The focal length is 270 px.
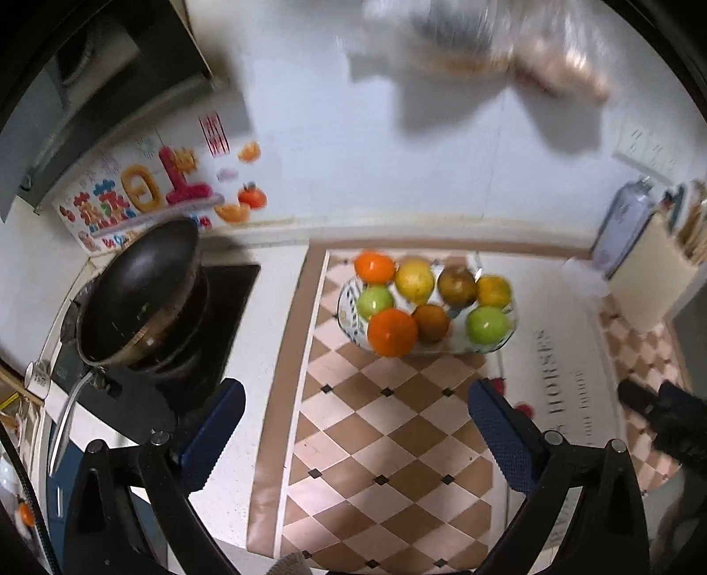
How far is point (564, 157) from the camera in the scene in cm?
31.5

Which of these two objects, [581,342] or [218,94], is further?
[581,342]

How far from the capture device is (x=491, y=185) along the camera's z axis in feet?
1.316

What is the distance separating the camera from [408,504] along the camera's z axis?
25.1cm

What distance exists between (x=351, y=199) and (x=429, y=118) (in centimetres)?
20.2

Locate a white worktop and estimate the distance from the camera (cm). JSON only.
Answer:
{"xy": [274, 282], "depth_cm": 48.1}

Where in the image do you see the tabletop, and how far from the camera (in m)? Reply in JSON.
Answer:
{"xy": [229, 486], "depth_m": 0.274}

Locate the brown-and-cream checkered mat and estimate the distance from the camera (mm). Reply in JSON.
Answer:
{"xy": [380, 442], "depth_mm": 304}

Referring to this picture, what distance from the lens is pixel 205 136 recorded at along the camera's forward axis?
35.3cm

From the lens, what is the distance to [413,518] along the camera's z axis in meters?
0.239

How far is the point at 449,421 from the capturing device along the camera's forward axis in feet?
1.011

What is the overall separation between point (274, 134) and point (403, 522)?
0.572 meters

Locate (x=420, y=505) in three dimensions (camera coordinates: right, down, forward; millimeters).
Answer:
(79, 244, 248)

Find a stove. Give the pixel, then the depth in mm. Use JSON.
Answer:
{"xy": [220, 319], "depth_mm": 439}

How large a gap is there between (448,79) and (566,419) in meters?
0.507

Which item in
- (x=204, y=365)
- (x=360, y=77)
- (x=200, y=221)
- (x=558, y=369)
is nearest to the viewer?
(x=360, y=77)

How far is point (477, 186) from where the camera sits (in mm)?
409

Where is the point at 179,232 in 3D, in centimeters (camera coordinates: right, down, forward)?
(-31.7, -12.3, 40.5)

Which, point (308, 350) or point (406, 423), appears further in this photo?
point (308, 350)

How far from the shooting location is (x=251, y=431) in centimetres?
32.3

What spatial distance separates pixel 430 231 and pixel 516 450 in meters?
0.472

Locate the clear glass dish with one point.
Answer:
(348, 304)
